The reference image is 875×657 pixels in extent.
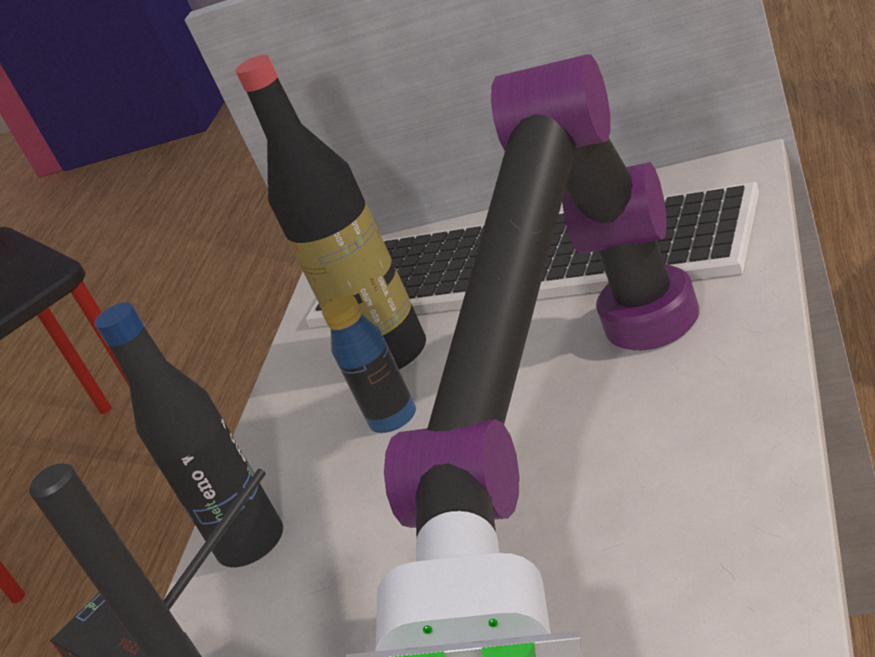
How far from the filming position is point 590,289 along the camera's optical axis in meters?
1.156

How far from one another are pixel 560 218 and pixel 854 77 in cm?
173.3

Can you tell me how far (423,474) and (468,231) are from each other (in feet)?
1.766

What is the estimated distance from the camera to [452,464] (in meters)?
0.789

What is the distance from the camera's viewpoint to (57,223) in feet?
12.257

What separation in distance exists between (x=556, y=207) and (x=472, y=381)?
140 mm

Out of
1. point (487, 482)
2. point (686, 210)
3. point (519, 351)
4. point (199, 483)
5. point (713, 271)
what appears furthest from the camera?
point (686, 210)

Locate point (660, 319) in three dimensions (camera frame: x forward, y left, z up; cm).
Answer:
(104.0, -18.0, 0.7)

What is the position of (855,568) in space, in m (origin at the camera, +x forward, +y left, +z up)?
(1.582, -0.512, -0.293)

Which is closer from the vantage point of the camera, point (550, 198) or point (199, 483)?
point (550, 198)

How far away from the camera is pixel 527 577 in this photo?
69.4cm

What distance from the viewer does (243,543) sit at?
1.011 metres

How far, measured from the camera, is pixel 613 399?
1025 millimetres

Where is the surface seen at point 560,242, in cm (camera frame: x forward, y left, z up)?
(121.7, -11.6, 8.1)

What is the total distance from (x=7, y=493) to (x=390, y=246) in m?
1.580

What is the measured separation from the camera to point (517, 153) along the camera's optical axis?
2.873ft

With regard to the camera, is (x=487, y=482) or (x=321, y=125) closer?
(x=487, y=482)

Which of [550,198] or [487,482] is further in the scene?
[550,198]

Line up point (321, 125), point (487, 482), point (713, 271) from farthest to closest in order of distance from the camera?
point (321, 125) → point (713, 271) → point (487, 482)

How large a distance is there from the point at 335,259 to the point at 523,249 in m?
0.295

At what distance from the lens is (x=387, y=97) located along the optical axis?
51.14 inches

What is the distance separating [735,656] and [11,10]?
11.472 ft

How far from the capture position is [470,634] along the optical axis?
2.199 ft
